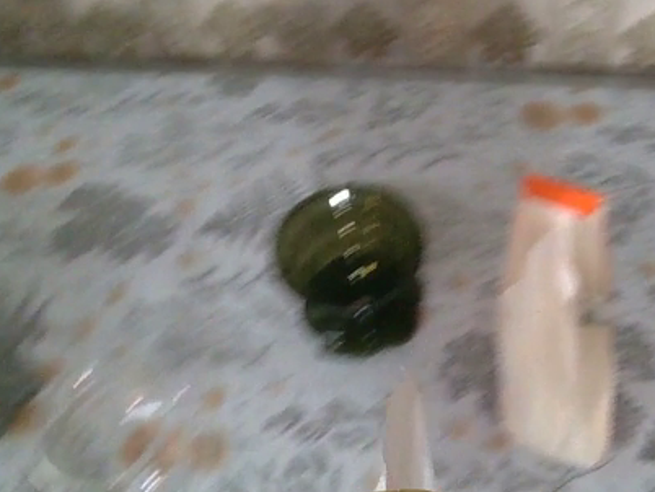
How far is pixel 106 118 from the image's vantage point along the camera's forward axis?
67.9 centimetres

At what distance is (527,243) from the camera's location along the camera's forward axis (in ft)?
1.186

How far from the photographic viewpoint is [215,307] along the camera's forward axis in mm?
519

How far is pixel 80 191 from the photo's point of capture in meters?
0.622

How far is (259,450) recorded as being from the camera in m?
0.443

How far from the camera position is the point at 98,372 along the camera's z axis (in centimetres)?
50.3

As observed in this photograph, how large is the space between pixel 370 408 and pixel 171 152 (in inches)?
13.00

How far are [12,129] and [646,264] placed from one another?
0.625 m

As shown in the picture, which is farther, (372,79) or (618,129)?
(372,79)

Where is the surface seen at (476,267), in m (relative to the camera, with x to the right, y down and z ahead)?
(0.119, 0.018, 0.498)

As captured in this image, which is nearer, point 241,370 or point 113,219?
point 241,370

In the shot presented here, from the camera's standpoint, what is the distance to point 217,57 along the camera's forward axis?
2.383 ft

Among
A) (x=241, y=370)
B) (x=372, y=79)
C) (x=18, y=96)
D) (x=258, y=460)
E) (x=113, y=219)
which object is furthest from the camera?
(x=18, y=96)

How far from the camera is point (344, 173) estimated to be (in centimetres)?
57.9

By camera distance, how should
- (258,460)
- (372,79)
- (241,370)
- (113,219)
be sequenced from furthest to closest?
(372,79), (113,219), (241,370), (258,460)

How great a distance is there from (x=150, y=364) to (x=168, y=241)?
0.381 ft

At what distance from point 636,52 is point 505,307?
37.6cm

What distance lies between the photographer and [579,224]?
1.152ft

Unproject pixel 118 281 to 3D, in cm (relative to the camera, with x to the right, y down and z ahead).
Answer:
(-17.4, 3.0, 55.2)

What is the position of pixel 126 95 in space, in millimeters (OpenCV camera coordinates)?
(-208, -156, 695)

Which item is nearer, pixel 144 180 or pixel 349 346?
pixel 349 346

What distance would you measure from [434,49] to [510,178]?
0.600 feet

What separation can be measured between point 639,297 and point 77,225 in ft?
1.584
